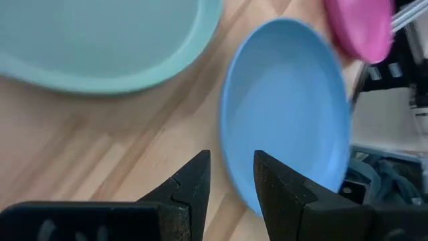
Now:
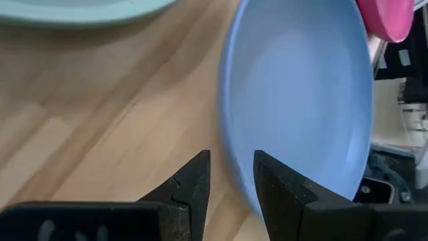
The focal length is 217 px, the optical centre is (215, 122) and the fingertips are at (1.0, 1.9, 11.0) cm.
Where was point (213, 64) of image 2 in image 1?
[215, 99]
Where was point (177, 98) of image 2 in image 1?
[190, 125]
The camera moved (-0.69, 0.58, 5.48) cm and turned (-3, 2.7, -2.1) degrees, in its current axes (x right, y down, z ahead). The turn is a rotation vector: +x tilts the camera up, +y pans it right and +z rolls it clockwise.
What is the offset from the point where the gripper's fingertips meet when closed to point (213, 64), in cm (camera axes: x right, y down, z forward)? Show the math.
Match in image 1: (215, 99)
Lens distortion: small
With the camera's turn undone = (215, 99) rotated by (3, -2.7, 2.1) degrees = (206, 87)
Shift in y = 87 - 64 = 23 px
Pixels from centre = 87 - 122 = -35 px
Depth = (focal length · move down - pixels from centre · move ahead) / shift = (217 · 0.58 - (-35) · 5.48) / 23 = (125.86 - (-191.8)) / 23 = 317.66 / 23 = 13.8 cm
Right of the camera = (x - centre x) · depth / focal length = (213 - 215) · 13.8 / 217 = -0.1 cm
Down from the camera = (y - centre y) · depth / focal length = (64 - 122) · 13.8 / 217 = -3.7 cm
From the fingertips = (right, down, depth) - fingertips = (-0.1, -3.7, 13.8) - (1.0, 1.9, 11.0) = (-1.1, -5.6, 2.8) cm
Is that point where the fingertips would close? no
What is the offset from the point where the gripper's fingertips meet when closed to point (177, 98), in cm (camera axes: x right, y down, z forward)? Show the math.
Match in image 1: (190, 125)
Lens distortion: small
With the camera's turn undone = (190, 125) rotated by (3, -2.7, 2.1) degrees = (180, 113)
Shift in y = 113 - 98 = 15 px
Pixels from centre = 113 - 122 = -9 px
Depth = (focal length · move down - pixels from centre · move ahead) / shift = (217 · 0.58 - (-9) · 5.48) / 15 = (125.86 - (-49.32)) / 15 = 175.18 / 15 = 11.7 cm
Right of the camera = (x - centre x) · depth / focal length = (177 - 215) · 11.7 / 217 = -2.0 cm
Down from the camera = (y - centre y) · depth / focal length = (98 - 122) · 11.7 / 217 = -1.3 cm
From the fingertips = (right, down, depth) - fingertips = (-2.0, -1.3, 11.7) - (1.0, 1.9, 11.0) = (-3.0, -3.2, 0.7) cm
Is that point where the fingertips would close? no
